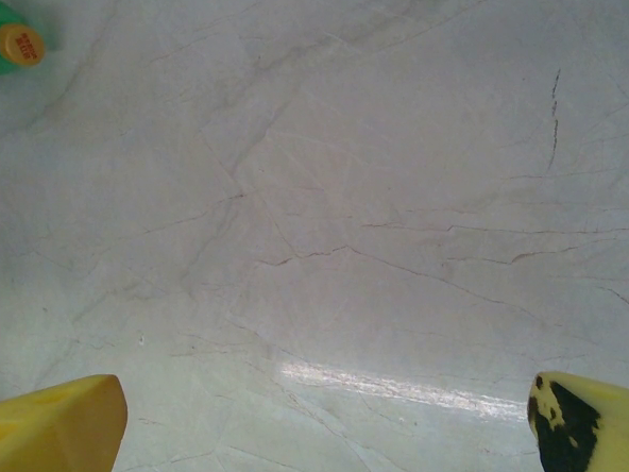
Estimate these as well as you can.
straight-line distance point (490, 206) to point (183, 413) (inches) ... 11
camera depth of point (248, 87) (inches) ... 11
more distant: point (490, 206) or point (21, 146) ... point (21, 146)
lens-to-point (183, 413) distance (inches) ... 13
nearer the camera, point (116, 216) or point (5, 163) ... point (116, 216)
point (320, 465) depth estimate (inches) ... 11
